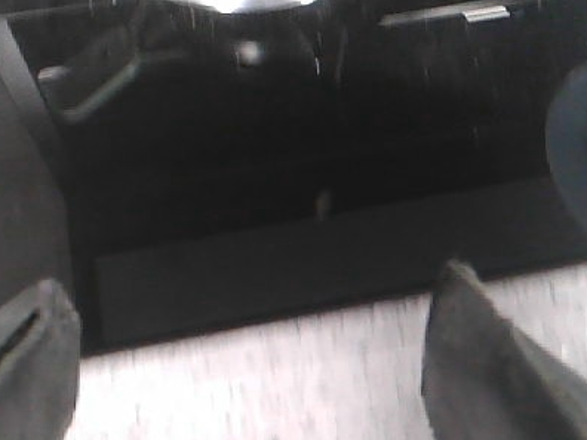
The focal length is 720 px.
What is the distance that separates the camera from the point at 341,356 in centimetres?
27.5

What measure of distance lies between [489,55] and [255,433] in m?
0.195

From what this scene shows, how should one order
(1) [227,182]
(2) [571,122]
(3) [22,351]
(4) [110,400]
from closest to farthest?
1. (3) [22,351]
2. (4) [110,400]
3. (1) [227,182]
4. (2) [571,122]

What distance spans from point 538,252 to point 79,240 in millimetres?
182

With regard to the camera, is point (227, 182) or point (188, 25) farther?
point (188, 25)

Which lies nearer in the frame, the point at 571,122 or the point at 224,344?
the point at 224,344

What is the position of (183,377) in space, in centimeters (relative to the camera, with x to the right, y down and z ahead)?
(-4.0, 5.7, 26.9)

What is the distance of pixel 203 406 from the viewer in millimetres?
265

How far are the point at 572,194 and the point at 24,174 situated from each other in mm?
226

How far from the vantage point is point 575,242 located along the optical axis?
0.296 m

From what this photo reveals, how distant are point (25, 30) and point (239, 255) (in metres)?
0.149

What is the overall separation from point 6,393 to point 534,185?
25.9 cm

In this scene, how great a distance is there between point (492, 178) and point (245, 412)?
139 millimetres

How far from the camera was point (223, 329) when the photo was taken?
27.5 cm

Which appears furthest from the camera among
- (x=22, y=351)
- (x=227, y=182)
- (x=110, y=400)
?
(x=227, y=182)

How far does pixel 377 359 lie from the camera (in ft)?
0.904

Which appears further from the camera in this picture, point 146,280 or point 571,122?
point 571,122

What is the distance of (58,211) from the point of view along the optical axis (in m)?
0.291

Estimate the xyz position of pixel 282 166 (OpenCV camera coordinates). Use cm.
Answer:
(-0.5, -2.2, 30.3)

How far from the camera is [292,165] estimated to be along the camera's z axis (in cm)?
30.4

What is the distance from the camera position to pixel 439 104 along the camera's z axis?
0.320 metres

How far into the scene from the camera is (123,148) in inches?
11.94

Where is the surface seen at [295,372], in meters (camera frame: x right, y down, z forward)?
(0.001, 0.056, 0.272)
